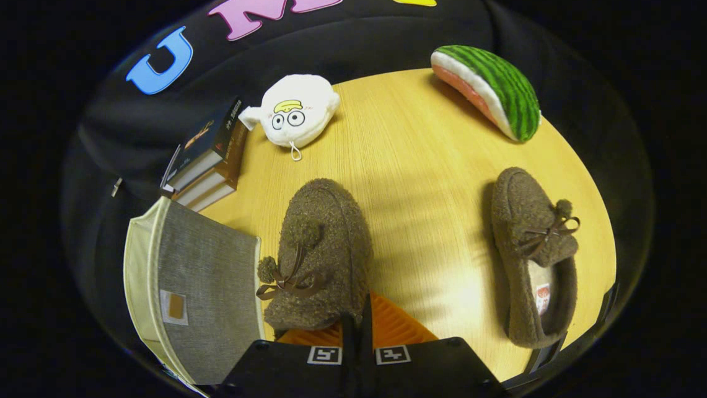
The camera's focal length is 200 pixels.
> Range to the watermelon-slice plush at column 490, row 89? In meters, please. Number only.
0.209
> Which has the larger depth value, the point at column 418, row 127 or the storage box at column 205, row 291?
point at column 418, row 127
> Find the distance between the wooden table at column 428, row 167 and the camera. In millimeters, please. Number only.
271
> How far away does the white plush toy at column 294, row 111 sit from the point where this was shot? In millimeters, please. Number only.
304
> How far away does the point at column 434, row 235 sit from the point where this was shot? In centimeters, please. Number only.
21.9
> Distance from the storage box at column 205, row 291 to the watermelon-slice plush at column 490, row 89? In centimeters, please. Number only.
47.7
